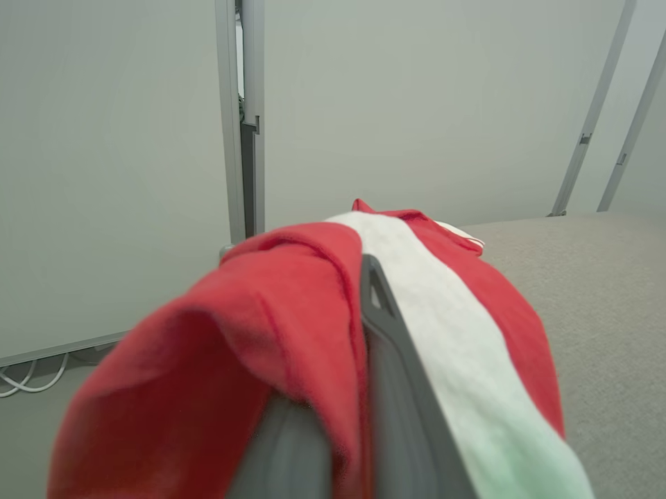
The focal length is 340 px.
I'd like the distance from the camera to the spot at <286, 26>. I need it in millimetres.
580
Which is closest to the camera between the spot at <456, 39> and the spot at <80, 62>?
spot at <80, 62>
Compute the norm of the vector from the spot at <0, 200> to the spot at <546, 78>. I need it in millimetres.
1169
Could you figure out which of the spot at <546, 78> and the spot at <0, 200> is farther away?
spot at <546, 78>
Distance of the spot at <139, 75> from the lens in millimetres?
529
